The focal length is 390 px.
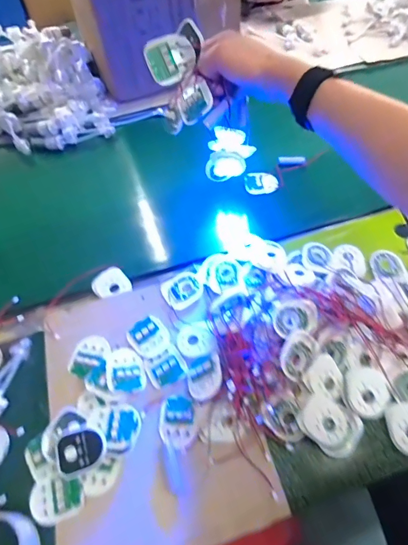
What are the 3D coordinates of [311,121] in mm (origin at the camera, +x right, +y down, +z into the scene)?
(118, -165, 410)

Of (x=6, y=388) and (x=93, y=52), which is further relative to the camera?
(x=93, y=52)

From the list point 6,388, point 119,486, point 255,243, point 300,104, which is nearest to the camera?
point 300,104

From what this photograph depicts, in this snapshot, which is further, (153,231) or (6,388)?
(153,231)

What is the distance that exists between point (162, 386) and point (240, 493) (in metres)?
0.154

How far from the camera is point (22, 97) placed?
0.789m

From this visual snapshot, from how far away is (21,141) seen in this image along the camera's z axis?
77.4cm

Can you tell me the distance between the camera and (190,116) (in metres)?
0.483

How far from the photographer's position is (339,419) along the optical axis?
0.469 meters

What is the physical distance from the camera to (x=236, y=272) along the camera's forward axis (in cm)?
57.5

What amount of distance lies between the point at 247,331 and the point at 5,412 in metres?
0.317

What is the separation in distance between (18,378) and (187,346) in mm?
223

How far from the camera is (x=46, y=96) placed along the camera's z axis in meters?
0.793

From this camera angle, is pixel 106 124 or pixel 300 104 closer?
pixel 300 104

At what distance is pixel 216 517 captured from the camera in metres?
0.440

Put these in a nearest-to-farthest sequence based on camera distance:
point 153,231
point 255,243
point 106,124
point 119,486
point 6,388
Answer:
point 119,486
point 6,388
point 255,243
point 106,124
point 153,231

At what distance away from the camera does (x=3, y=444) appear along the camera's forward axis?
0.498 meters

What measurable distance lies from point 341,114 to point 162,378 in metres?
0.382

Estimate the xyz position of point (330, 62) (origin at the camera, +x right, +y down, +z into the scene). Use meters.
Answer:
(0.324, -0.536, 0.949)

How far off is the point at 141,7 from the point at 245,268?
534 mm

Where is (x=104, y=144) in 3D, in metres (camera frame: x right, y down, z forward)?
(-0.212, -0.274, 0.834)

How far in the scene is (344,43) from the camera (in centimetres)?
96.8

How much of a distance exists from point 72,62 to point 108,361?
25.42 inches
